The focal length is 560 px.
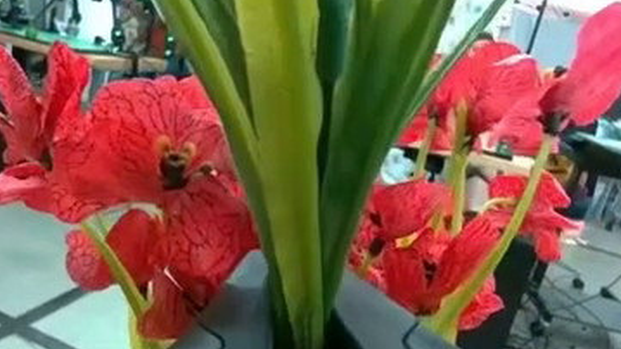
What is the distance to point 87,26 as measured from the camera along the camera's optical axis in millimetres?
3383

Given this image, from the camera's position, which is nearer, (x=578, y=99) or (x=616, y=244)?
(x=578, y=99)

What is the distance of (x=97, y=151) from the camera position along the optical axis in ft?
0.367

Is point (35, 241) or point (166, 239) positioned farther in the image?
point (35, 241)

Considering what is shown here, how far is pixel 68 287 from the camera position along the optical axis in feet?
7.102

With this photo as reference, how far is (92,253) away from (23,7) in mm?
3827

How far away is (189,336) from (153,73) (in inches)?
135.36

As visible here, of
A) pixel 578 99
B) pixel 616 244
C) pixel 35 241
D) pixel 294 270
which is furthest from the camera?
pixel 616 244

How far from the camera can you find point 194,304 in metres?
0.112

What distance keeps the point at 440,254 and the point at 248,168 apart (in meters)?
0.078

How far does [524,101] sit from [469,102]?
0.040ft

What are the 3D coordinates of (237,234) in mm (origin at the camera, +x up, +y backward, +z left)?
(-12, -112, 15)

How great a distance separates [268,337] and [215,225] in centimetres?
4.4

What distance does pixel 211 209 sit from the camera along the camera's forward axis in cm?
11.2

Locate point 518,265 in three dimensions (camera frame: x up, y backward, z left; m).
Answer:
(-0.374, -2.405, -0.842)

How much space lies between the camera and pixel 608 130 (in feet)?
10.128

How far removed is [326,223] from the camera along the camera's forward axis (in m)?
0.085

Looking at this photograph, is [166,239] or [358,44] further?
[166,239]

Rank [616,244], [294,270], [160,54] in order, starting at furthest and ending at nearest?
[616,244], [160,54], [294,270]

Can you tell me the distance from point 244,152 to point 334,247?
0.78 inches

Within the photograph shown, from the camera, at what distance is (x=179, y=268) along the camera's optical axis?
0.371 feet

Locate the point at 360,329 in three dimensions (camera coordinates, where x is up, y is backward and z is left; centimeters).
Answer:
(-2.0, -7.4, -0.6)

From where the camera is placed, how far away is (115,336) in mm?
1962
